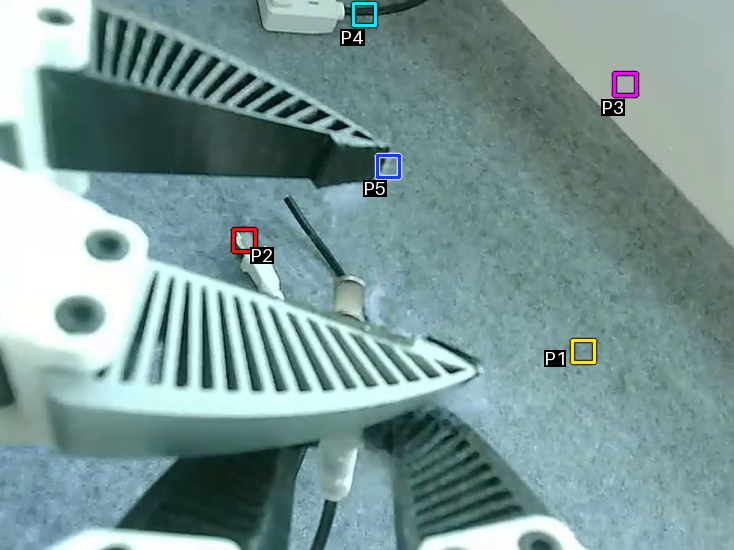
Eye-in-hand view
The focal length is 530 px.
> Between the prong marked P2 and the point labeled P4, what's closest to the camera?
The prong marked P2 is closer.
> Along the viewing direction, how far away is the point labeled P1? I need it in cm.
Close to 38.1 centimetres.
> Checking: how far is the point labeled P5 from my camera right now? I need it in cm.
About 35.8 centimetres from the camera.
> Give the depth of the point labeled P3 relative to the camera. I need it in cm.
42.9 centimetres, roughly.
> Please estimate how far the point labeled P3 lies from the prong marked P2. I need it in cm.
Somewhere around 34.0 centimetres.
